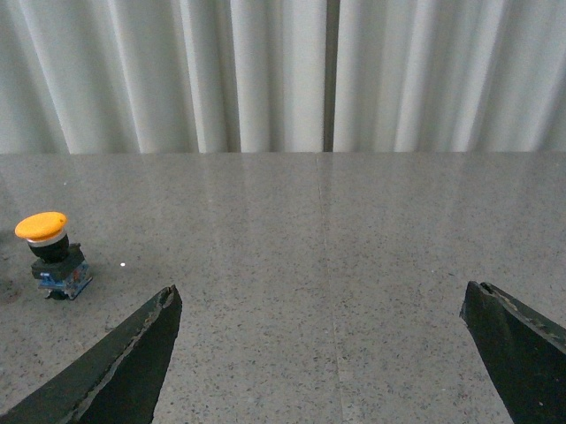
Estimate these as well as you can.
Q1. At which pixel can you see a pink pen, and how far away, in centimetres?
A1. I can't answer that: there isn't a pink pen in the photo.

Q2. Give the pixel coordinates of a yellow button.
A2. column 49, row 256

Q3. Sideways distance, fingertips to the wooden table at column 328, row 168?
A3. I can't answer that: there isn't a wooden table in the photo.

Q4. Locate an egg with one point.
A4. I can't answer that: there isn't an egg in the photo.

